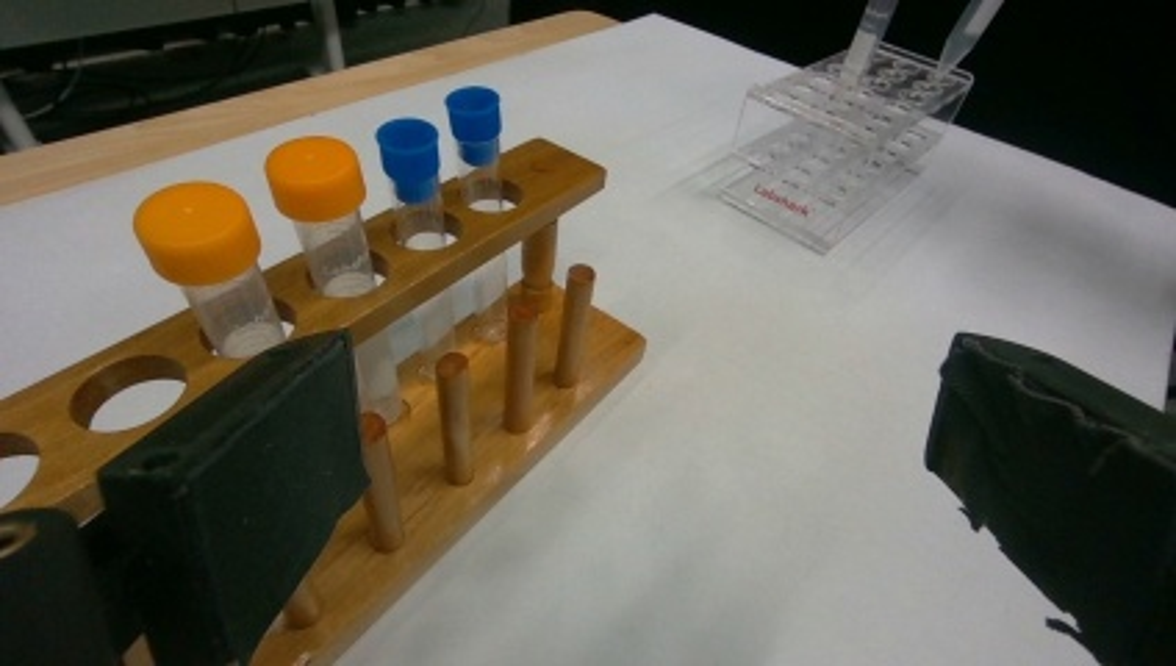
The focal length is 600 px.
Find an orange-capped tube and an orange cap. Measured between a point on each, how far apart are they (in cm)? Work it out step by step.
Orange-capped tube: at (192, 220), depth ≈ 12.0 cm
Orange cap: at (312, 165), depth ≈ 13.9 cm
Gap in the image plane ≈ 2.2 cm
Depth gap = 13.9 − 12.0 = 1.9 cm
Distance = √(gap in the image plane² + depth gap²) = √(2.2² + 1.9²) = 2.9 cm
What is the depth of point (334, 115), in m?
0.413
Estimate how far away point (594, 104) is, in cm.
47.1
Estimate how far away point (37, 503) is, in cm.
11.6
